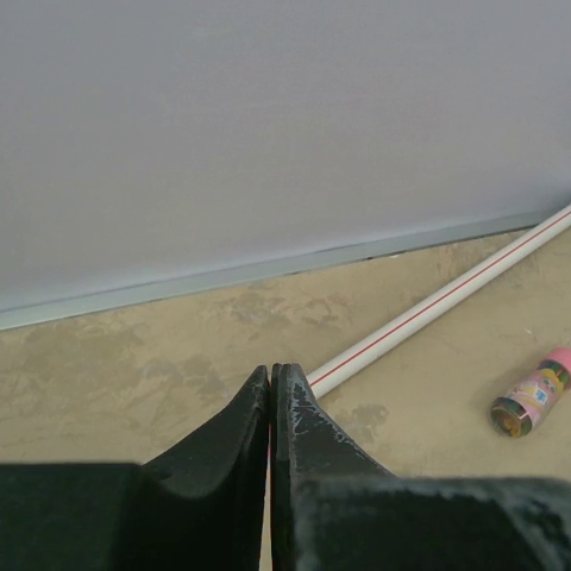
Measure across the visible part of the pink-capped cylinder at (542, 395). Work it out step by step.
Actual span ≈ 3.9 cm
Endpoints: (526, 377), (552, 407)
Span in pixels = sqrt((552 - 526)^2 + (407 - 377)^2) = 40 px
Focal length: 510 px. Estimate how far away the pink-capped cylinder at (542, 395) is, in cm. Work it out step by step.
Depth = focal length * actual span / span in pixels = 510 * 3.9 / 40 = 49.7 cm
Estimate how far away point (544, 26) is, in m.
0.46
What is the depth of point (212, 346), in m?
0.53
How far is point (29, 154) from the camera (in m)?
0.39
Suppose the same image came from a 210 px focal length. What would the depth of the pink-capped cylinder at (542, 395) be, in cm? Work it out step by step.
Depth = focal length * actual span / span in pixels = 210 * 3.9 / 40 = 20.5 cm
